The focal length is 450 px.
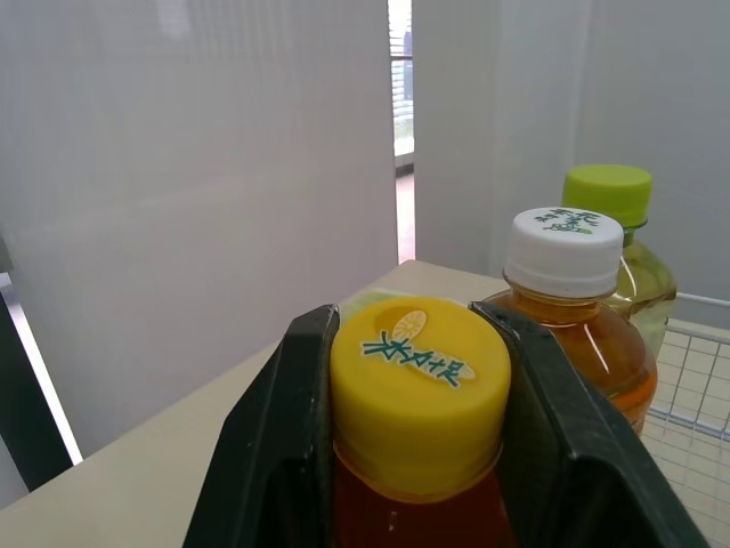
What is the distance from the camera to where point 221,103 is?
589 millimetres

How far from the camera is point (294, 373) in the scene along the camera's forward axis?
0.07 meters

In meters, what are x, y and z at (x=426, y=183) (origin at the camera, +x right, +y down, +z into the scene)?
(0.121, -0.187, 0.932)

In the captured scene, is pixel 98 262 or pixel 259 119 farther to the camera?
pixel 259 119

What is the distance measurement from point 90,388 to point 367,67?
25.37 inches

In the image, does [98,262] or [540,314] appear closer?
[540,314]

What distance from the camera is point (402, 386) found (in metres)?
0.07

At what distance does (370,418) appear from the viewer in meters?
0.07

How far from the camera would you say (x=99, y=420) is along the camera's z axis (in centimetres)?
56.5

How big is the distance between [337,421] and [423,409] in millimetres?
17

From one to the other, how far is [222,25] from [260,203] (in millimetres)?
237

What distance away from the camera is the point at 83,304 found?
1.714ft

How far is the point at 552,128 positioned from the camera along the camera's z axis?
0.79m

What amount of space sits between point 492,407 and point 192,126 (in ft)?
1.94

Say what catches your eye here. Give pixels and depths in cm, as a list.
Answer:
- cap [421,378]: 7.0 cm

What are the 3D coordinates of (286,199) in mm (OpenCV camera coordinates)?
(-128, -117, 711)

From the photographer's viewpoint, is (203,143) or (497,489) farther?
(203,143)

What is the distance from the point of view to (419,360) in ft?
0.24
